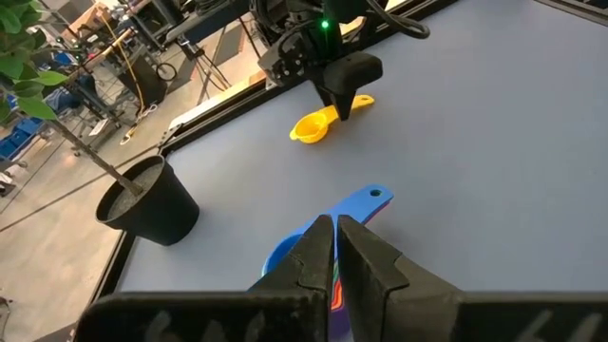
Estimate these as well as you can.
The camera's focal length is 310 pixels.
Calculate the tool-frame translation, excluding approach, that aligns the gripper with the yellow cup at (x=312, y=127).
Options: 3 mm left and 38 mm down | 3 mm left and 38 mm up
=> 3 mm left and 38 mm down
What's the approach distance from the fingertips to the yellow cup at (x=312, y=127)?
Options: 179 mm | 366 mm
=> 366 mm
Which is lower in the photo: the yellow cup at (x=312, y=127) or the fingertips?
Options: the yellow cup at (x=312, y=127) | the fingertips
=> the fingertips
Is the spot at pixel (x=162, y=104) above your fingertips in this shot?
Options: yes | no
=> yes
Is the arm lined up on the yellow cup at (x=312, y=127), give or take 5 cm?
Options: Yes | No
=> Yes
